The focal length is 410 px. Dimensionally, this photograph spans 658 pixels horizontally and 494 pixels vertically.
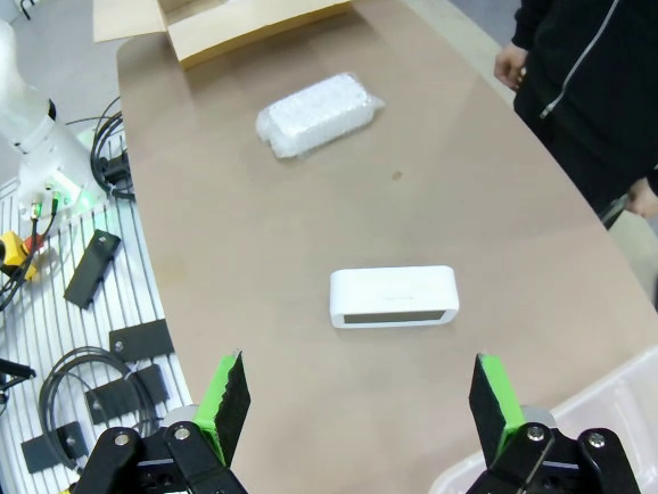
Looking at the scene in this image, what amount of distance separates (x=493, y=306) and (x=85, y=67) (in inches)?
103.99

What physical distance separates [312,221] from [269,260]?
0.251 ft

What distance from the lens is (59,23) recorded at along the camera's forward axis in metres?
2.434

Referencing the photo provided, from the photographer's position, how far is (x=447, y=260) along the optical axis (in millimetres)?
504

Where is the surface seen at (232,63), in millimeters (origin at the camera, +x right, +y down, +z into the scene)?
(-177, -335, 690)

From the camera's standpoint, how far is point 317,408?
1.435 feet

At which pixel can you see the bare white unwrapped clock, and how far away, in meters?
[394,296], 0.413 meters

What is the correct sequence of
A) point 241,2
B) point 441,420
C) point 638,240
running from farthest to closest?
point 638,240 > point 241,2 > point 441,420

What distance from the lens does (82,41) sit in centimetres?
223.7

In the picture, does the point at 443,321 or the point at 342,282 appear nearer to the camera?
the point at 342,282

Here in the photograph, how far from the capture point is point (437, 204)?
1.768 ft

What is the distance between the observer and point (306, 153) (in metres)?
0.587

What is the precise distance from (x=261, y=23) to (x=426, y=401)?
57.6cm

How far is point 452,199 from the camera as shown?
541 millimetres

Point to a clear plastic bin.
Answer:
(654,430)

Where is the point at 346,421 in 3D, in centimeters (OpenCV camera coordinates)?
(1.9, 19.3, 42.9)

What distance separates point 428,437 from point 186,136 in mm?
556

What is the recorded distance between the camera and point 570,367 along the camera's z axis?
432 millimetres
